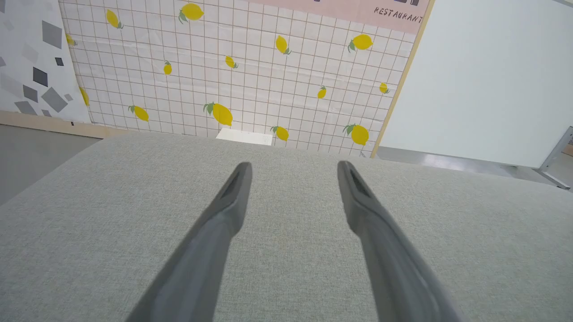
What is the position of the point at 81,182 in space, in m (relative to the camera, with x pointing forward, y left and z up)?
(0.281, 0.272, -0.040)

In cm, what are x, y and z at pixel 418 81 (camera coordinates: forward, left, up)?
(98.2, -60.6, 32.4)

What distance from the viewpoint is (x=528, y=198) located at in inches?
15.72

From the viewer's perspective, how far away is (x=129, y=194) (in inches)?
10.50

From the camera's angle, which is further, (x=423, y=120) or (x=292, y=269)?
(x=423, y=120)

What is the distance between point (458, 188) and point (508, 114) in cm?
109.3

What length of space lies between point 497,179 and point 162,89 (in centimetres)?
107.3

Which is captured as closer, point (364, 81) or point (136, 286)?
point (136, 286)

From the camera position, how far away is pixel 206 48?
774mm

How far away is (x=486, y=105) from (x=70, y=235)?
4.906 feet

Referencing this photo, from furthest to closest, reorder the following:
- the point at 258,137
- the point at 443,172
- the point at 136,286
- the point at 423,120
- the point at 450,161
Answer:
1. the point at 450,161
2. the point at 423,120
3. the point at 258,137
4. the point at 443,172
5. the point at 136,286

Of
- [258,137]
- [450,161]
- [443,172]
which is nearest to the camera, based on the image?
[443,172]

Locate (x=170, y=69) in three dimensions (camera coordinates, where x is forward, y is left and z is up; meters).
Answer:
(0.810, 0.431, 0.313)

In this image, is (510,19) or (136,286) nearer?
(136,286)

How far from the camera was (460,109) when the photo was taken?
104.9 cm

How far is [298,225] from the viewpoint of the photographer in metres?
0.26

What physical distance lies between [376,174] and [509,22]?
1.08 m

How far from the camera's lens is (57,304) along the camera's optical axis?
15.6 centimetres

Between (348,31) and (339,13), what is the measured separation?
65 mm

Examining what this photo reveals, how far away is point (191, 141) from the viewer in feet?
1.32

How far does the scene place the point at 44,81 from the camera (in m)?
0.83

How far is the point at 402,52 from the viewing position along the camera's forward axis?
77.8 centimetres

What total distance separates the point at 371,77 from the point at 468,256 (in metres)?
0.71
